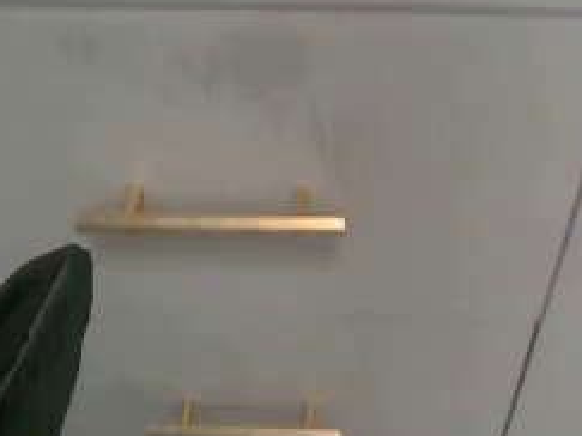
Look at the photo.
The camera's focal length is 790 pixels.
Q: Along the viewing direction, how far away is point 511,281 in cm?
A: 54.1 centimetres
Q: Point 444,8 from point 149,264, distance in cm?
A: 27.4 centimetres
Q: Camera distance of point 513,257 in cm?
A: 52.5 centimetres
Q: What's the depth of point 180,44 in this frame in cm?
A: 43.0 centimetres
